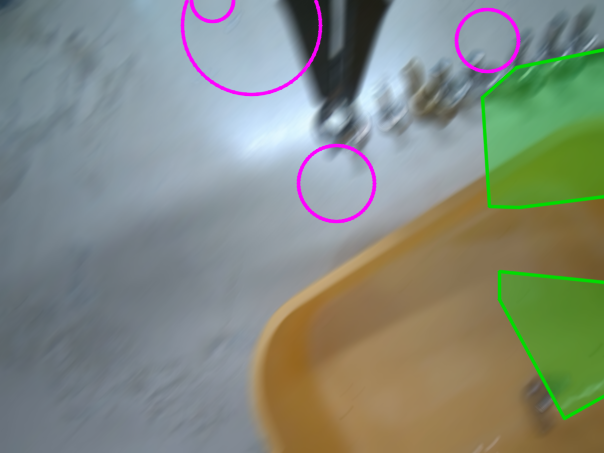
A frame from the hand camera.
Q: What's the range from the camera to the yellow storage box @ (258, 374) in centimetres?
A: Approximately 13.5 cm
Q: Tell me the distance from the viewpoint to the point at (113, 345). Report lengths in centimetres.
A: Approximately 23.9 cm
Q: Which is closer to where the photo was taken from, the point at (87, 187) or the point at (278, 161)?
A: The point at (278, 161)
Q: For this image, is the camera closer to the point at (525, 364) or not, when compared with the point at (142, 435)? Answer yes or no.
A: Yes
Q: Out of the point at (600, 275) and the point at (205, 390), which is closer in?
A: The point at (600, 275)
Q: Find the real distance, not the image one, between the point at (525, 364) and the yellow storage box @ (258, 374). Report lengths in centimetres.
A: Approximately 16.9 cm
